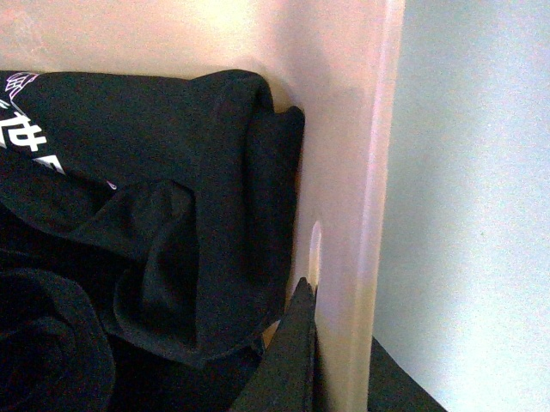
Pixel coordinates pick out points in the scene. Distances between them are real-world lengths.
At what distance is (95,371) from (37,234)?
0.295 ft

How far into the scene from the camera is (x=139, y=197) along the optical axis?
19.8 cm

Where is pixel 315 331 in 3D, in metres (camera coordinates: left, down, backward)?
(-0.010, 0.030, -0.083)

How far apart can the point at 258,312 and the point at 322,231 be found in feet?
0.211

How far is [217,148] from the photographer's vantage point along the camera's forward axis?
14.5 centimetres

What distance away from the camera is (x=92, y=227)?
0.639 ft

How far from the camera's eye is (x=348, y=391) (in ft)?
0.212

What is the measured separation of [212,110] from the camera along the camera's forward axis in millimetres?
158

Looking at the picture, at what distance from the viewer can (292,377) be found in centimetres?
6.3

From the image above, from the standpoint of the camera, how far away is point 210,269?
13.8 cm

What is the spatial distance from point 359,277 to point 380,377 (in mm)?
19

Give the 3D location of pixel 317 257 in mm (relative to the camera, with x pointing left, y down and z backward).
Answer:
(-12, 13, -96)

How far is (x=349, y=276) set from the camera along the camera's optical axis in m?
0.066

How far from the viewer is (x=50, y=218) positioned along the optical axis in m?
0.204

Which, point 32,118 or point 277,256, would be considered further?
point 32,118

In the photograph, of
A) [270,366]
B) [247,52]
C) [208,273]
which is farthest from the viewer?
[247,52]

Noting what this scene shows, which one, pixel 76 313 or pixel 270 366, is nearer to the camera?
pixel 270 366

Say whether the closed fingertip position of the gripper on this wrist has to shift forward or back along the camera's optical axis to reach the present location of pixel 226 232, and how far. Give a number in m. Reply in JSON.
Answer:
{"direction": "forward", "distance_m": 0.040}

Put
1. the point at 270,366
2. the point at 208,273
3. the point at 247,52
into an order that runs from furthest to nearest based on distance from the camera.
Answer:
the point at 247,52 > the point at 208,273 > the point at 270,366

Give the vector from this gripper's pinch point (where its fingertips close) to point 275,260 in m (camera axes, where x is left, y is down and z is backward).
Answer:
(0.008, -0.001, -0.047)

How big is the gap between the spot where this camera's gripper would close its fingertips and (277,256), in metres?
0.048

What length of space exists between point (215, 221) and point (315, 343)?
0.075 metres

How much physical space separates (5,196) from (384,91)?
227 millimetres

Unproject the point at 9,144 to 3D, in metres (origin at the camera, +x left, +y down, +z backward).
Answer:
(0.163, -0.040, -0.208)

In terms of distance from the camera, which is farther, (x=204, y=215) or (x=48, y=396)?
(x=48, y=396)

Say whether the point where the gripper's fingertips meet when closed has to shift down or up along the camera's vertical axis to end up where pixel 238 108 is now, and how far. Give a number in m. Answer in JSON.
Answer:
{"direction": "up", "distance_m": 0.067}
